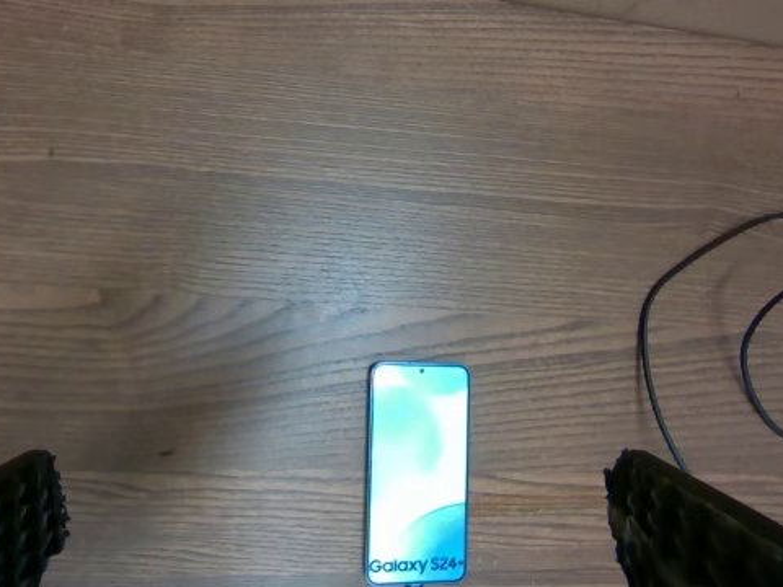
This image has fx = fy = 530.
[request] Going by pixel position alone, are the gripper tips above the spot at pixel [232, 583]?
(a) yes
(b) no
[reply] a
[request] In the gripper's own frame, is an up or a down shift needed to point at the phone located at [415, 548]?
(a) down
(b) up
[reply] a
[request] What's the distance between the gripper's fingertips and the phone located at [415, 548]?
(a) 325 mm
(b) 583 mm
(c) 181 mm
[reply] a
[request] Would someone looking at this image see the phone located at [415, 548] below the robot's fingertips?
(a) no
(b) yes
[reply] b
